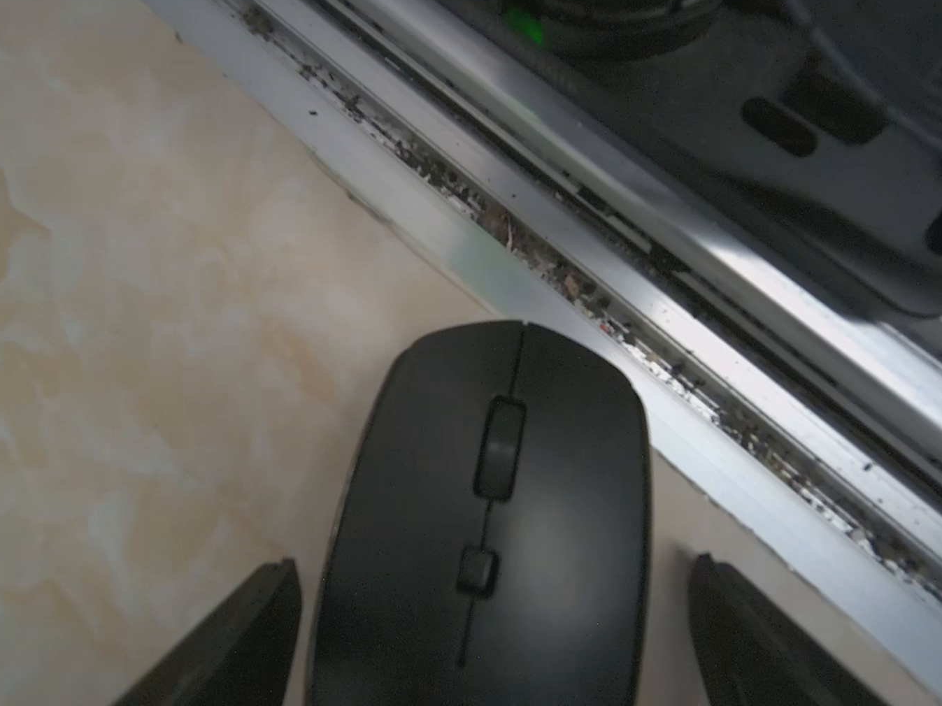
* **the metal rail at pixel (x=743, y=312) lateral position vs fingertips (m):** 0.06 right
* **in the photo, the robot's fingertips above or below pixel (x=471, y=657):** above
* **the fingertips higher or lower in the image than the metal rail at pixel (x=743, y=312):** lower
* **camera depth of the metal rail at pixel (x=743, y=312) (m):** 0.10
